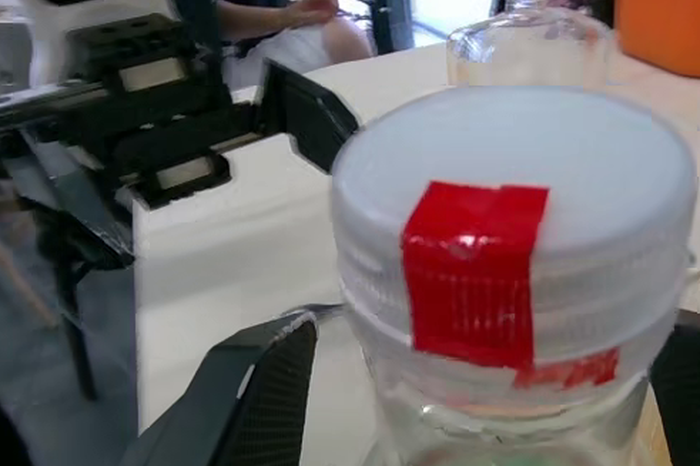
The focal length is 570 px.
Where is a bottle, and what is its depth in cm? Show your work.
Position in the image: (535, 42)
Opposite edges: (454, 31), (609, 35)
Size in pixels = √((609 - 454)² + (35 - 31)²) = 155 px
True size ≈ 9.3 cm
Distance = focal length × true size / size in pixels = 570 × 9.3 / 155 = 34.2 cm
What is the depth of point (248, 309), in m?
0.332
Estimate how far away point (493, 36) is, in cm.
33.2
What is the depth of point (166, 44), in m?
0.175
